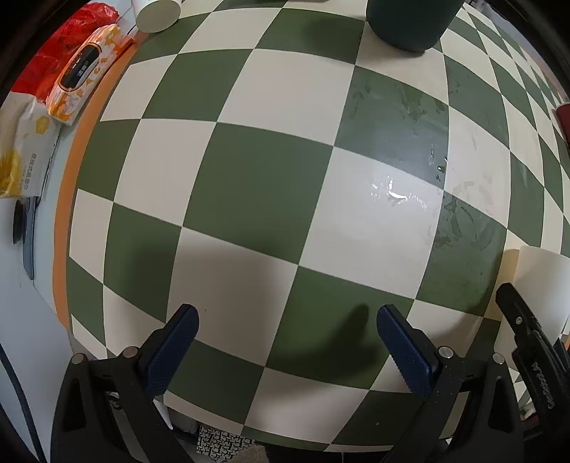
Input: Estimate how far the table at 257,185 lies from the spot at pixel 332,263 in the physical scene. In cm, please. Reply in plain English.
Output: Somewhere around 6.2cm.
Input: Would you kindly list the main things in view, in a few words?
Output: Table, white cups, dark green container, wipes packet, gripper
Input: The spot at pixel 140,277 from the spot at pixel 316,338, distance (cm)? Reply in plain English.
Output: approx 13.1cm
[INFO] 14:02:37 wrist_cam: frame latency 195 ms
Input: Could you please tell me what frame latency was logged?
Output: 195 ms
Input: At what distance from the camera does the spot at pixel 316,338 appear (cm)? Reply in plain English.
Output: About 12.4cm.
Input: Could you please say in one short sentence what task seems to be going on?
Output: The gripper seems to be handling or arranging cups on a table.
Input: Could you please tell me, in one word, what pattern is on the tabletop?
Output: Checkered
